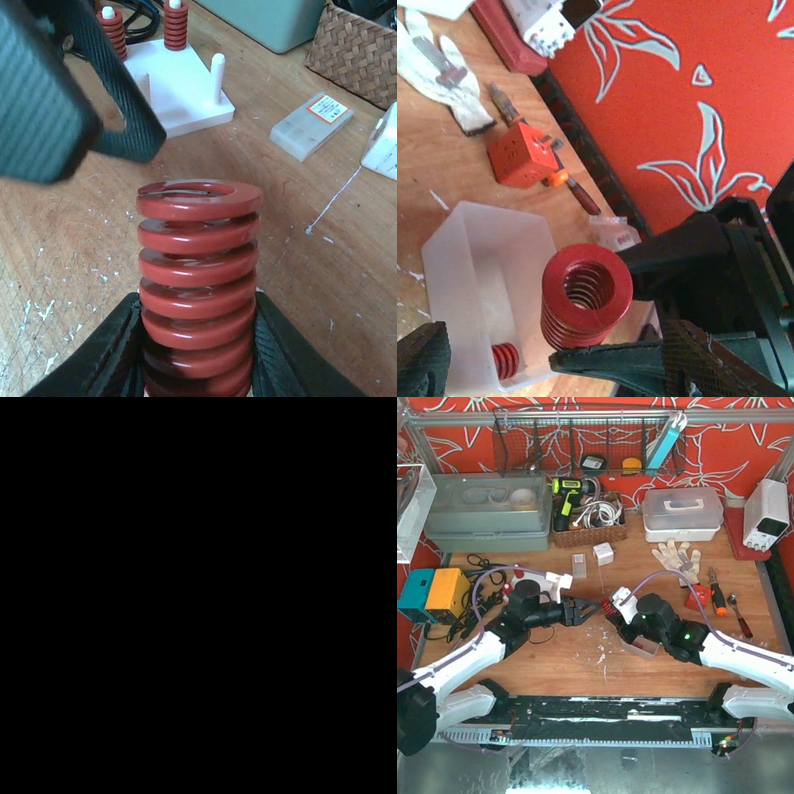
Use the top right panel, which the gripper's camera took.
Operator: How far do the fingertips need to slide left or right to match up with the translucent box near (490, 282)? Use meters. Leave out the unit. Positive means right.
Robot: -0.067
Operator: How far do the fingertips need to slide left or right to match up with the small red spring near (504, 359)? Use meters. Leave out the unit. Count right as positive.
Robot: -0.042
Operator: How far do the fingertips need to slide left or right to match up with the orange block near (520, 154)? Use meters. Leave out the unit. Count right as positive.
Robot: -0.043
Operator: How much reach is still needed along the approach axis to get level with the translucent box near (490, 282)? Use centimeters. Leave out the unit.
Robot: 21.5
